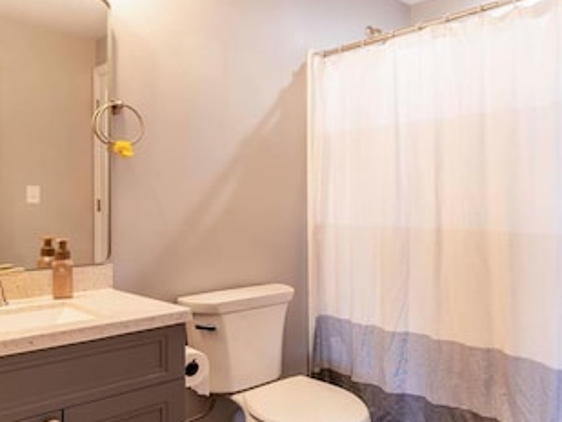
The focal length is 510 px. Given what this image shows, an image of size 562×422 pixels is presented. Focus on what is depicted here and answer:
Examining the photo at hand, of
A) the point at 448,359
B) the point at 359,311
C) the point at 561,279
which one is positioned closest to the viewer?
the point at 561,279

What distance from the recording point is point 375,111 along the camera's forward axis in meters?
2.12

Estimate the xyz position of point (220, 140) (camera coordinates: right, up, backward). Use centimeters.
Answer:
(-23, 29, -221)

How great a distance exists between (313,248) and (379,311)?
47 cm

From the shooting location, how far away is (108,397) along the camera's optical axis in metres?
1.39

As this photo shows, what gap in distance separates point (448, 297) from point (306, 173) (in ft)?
3.09

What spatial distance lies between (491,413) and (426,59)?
133cm

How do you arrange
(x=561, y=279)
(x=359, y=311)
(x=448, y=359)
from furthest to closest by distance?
(x=359, y=311) → (x=448, y=359) → (x=561, y=279)

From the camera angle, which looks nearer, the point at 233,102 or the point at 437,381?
the point at 437,381

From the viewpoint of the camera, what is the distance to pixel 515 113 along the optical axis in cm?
162

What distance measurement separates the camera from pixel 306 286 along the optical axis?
2.49 m

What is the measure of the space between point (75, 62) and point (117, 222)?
557 millimetres

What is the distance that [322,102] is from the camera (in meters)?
2.38

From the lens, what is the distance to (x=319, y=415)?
1715mm

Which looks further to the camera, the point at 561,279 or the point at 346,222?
the point at 346,222

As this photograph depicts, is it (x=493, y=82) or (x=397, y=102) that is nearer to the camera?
(x=493, y=82)

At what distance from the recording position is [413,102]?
6.46 ft

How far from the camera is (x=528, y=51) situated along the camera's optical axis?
158 centimetres

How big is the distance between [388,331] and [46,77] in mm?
1527

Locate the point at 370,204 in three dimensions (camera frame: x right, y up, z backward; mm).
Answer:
(387, 27, -2148)

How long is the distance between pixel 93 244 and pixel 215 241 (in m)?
0.46

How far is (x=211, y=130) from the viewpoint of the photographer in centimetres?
219

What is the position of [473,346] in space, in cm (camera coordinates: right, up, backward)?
(70, -49, -177)
